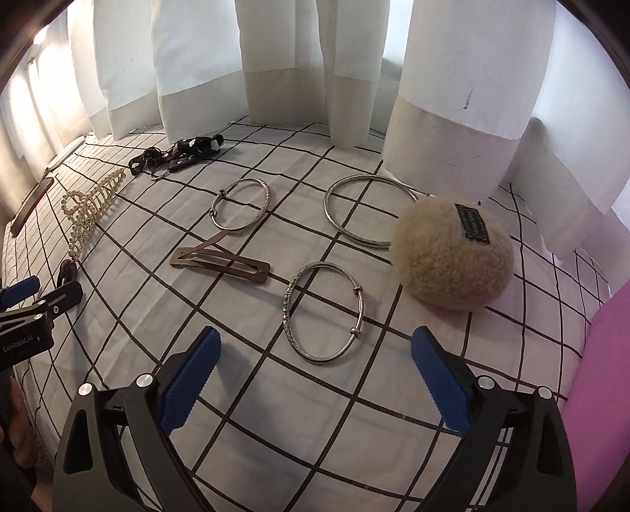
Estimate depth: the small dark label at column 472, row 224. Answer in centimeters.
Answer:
10cm
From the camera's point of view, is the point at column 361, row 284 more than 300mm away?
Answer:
No
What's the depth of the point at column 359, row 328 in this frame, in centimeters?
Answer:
12cm
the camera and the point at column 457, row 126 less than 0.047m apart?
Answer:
No
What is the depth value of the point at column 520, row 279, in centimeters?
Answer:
13cm
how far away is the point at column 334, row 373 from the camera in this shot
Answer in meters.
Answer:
0.11m
